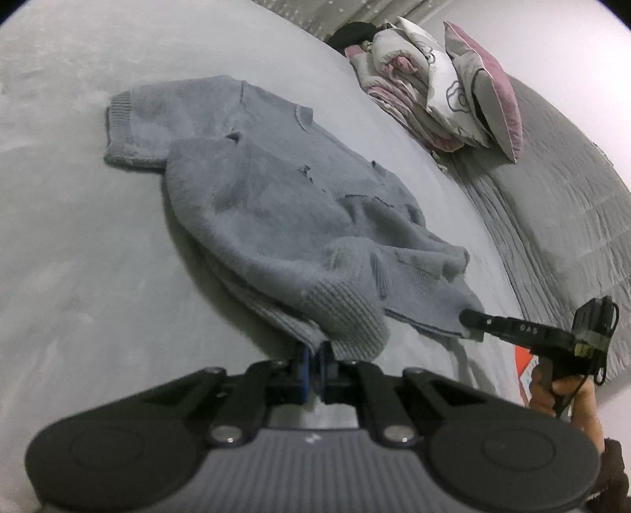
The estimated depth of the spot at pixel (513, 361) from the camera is 50.4 centimetres.
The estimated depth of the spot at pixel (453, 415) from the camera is 6.3 centimetres.
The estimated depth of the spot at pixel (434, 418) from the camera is 6.7 centimetres.
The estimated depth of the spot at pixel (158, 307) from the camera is 13.3 centimetres.
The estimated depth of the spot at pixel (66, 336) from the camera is 9.4 centimetres.
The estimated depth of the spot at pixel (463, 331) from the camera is 30.6 centimetres.
